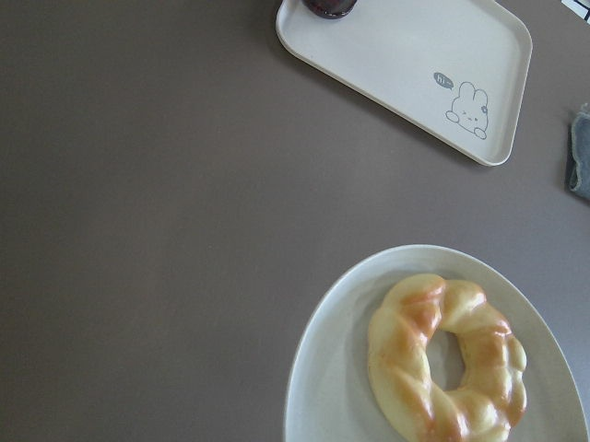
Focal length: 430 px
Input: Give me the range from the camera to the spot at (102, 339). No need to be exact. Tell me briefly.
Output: Maybe 13 inches.
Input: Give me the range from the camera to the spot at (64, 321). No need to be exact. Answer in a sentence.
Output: It's roughly 13 inches from the lens.
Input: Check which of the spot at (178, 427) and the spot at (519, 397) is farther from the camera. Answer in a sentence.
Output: It would be the spot at (178, 427).
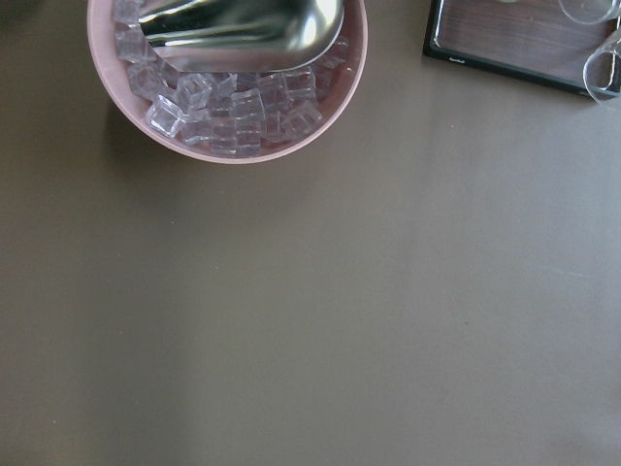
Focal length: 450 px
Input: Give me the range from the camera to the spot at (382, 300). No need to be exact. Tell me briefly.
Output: Maybe 17 inches.
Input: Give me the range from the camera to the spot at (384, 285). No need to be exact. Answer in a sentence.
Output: It's roughly 17 inches from the lens.
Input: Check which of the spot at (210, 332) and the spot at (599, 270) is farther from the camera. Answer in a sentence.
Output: It would be the spot at (599, 270).
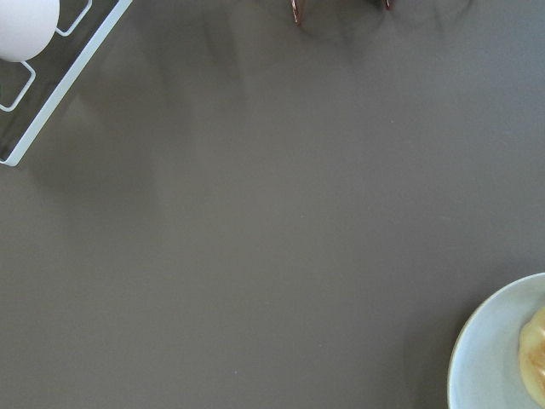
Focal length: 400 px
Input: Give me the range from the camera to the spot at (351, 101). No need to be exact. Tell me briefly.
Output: Maybe 15 inches.
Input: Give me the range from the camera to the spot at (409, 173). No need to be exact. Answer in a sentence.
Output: It's roughly 14 inches from the lens.
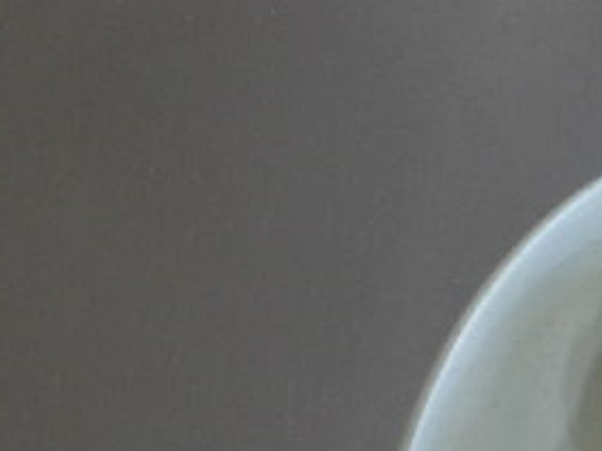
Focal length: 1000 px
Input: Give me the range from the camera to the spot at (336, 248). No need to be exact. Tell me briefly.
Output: Maybe 14 inches.
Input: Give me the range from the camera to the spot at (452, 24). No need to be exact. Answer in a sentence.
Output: It's roughly 16 inches from the lens.
